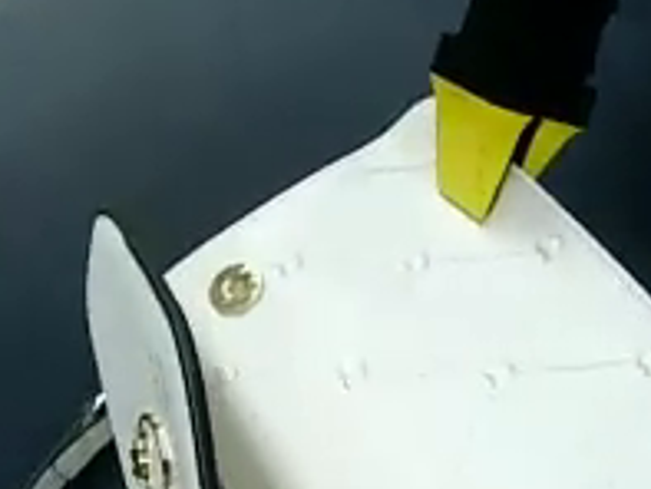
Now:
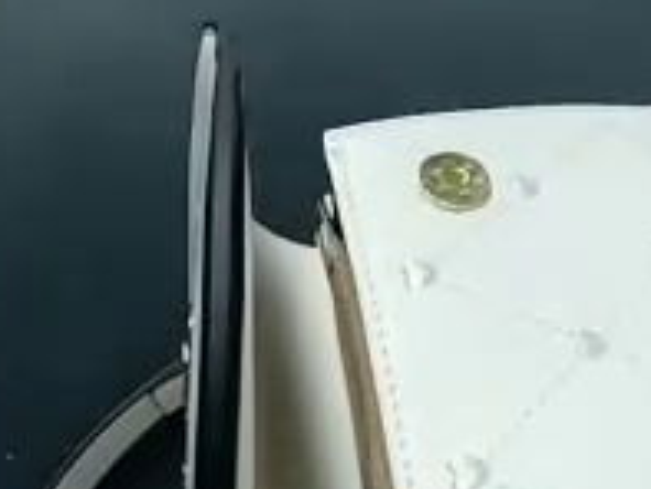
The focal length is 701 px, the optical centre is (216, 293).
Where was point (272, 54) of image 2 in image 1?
[128, 134]
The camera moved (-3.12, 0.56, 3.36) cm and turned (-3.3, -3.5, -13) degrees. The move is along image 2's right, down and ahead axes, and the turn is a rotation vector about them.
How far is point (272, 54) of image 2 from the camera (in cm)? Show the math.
Same point in image 1: (128, 134)
Lens distortion: too large to triangulate
Depth by eye ≈ 34.5 cm
